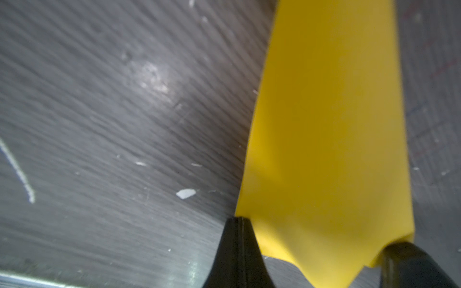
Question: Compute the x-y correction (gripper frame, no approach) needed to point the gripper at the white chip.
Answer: 2.4 centimetres left and 2.9 centimetres up should do it.

